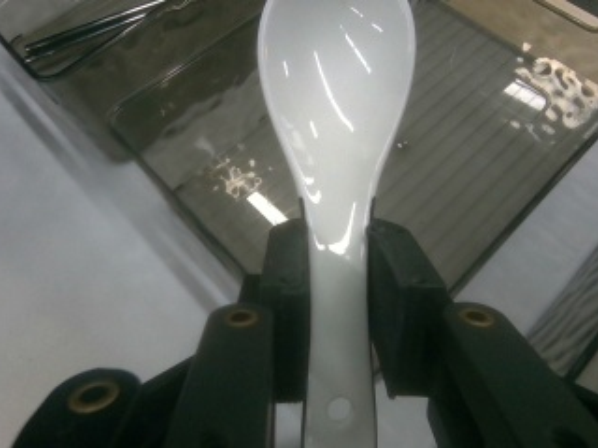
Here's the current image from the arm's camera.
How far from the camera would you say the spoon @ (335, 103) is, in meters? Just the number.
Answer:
0.089
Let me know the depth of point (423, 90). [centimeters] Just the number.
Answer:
27.1
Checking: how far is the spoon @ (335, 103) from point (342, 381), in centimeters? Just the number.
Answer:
6.1
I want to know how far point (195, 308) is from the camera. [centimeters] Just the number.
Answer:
21.8
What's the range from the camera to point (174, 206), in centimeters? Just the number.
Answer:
24.3
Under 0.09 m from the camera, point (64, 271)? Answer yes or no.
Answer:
no
